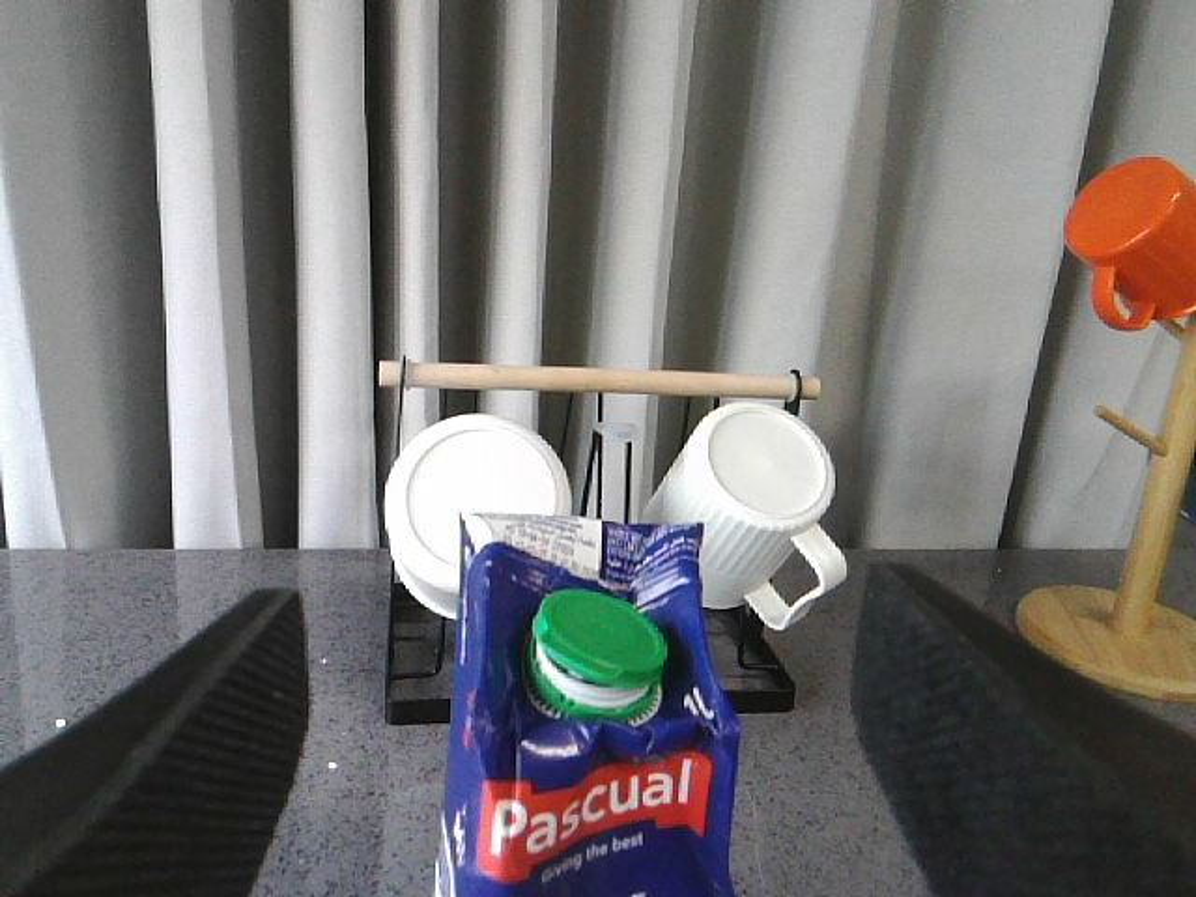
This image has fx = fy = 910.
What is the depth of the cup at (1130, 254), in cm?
55.1
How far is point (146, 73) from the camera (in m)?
0.585
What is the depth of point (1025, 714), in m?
0.075
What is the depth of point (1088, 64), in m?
0.628
